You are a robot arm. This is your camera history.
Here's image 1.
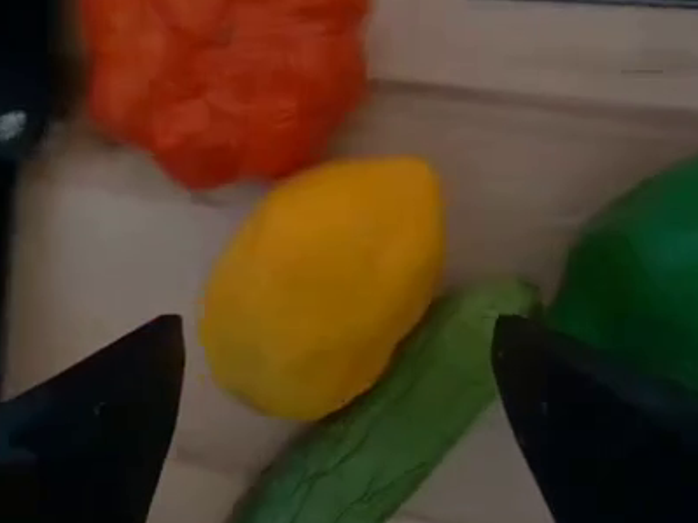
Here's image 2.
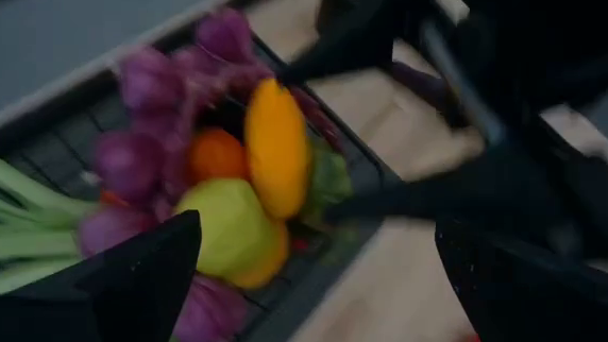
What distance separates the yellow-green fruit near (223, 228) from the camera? 24.0 cm
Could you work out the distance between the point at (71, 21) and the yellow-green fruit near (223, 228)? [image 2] 37.2 cm
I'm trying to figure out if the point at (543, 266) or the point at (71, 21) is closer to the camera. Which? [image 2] the point at (543, 266)
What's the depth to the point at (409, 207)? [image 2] 13.4 cm
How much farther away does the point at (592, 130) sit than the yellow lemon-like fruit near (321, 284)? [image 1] 3.2 cm
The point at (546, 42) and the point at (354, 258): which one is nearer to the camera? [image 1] the point at (354, 258)
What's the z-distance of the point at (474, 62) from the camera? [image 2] 15.4 cm
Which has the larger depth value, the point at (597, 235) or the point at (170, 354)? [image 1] the point at (597, 235)
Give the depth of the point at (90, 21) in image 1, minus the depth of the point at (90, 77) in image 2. -25.6 cm
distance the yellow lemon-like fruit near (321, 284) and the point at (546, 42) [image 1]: 10.1 cm
